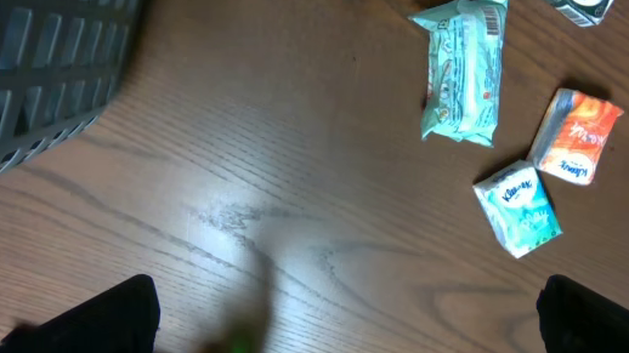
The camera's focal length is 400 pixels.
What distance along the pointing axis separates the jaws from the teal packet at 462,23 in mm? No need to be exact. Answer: 245
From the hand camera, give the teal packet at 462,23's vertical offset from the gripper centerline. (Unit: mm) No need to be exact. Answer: up 34
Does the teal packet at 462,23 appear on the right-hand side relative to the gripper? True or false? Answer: True.
